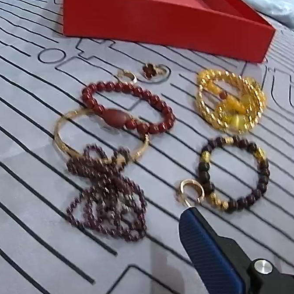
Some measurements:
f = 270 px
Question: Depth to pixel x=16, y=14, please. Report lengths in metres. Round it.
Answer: 0.26 metres.

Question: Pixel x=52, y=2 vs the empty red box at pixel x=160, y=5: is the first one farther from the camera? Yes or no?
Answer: Yes.

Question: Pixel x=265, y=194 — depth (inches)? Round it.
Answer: 7 inches.

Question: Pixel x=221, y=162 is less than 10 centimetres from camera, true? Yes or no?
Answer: No.

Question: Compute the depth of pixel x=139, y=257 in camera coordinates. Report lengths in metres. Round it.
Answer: 0.13 metres.

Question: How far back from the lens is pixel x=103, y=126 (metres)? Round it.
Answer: 0.18 metres.

